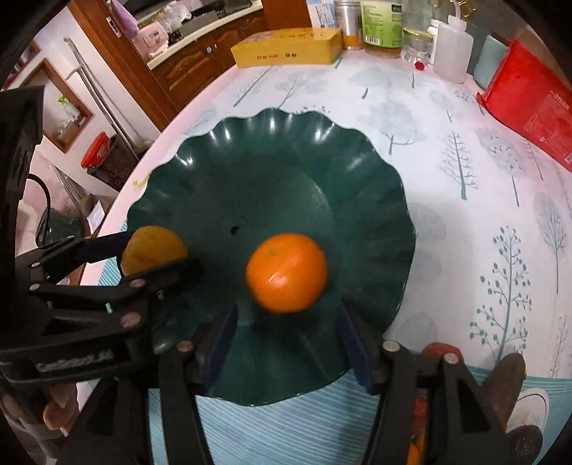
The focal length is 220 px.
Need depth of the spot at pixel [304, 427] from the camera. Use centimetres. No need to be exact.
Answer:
11 cm
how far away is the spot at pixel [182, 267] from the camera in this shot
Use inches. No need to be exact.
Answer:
4 in
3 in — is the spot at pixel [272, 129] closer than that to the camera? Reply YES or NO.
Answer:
NO
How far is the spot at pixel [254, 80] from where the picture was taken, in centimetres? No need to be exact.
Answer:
26 cm
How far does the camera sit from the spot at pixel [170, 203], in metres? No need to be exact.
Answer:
0.18 m
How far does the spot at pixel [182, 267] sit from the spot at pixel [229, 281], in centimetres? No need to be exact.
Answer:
5 cm
